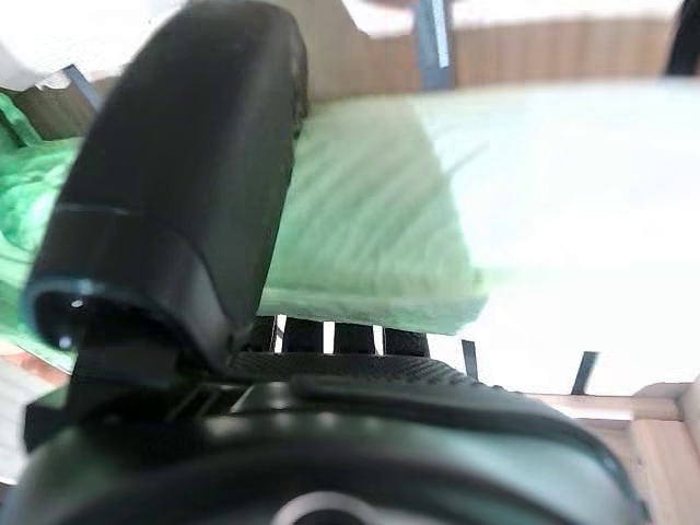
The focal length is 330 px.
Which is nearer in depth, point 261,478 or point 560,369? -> point 261,478
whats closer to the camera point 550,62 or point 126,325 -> point 126,325
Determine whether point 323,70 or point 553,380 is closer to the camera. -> point 323,70
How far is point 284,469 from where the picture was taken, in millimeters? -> 44
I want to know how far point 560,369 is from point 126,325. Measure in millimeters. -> 290
